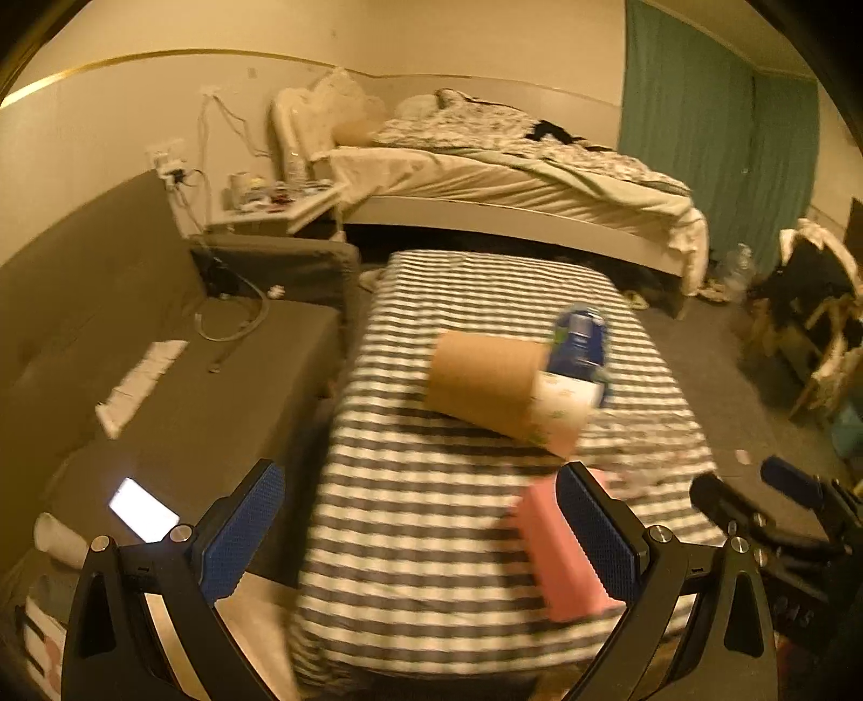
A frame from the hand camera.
[request] For this image, determine the depth of the phone. Write numbers in words.
[reply] Three hundred sixty-eight millimetres
[request] Let's figure out how wide the brown paper cup is. Write numbers in words.
[reply] Eighty-one millimetres
[request] what's the real distance the nightstand at x=289, y=222 to the brown paper cup at x=480, y=378
Write numbers in words.
[reply] Nine hundred fifty-seven millimetres
